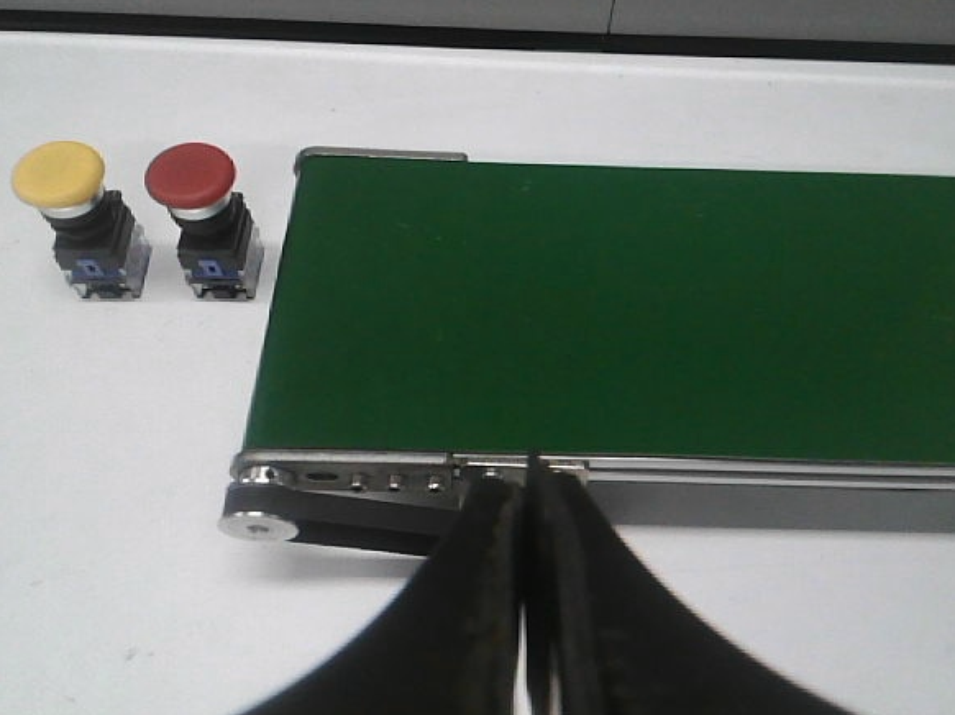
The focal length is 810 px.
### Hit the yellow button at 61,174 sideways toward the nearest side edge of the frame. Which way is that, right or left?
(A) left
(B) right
A

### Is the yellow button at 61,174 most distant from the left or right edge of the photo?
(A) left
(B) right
B

